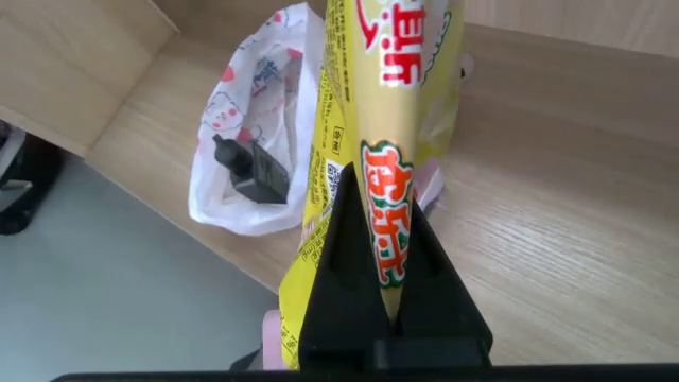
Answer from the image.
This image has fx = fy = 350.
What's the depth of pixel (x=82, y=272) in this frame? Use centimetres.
about 148.4 cm
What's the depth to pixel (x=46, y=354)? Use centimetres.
about 136.6 cm
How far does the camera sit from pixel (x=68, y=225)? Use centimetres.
about 162.1 cm
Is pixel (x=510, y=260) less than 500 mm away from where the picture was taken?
yes
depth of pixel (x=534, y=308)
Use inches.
about 14.3 in
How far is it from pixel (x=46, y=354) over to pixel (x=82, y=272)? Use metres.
about 0.330 m
